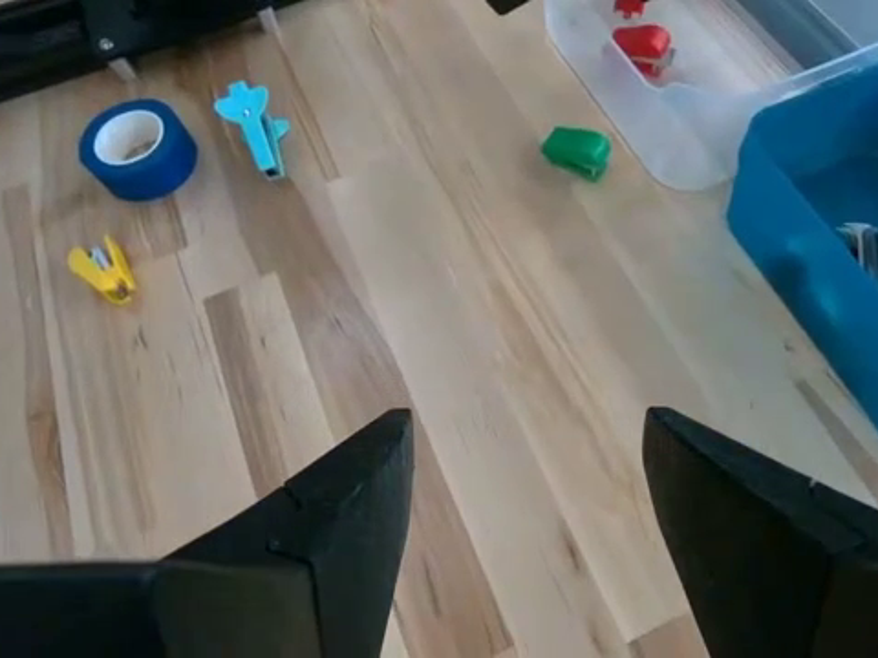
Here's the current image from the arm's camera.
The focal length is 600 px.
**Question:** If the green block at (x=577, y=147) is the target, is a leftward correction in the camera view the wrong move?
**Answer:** yes

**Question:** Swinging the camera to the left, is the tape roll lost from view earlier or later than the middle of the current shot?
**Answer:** later

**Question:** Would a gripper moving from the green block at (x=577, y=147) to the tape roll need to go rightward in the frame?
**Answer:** no

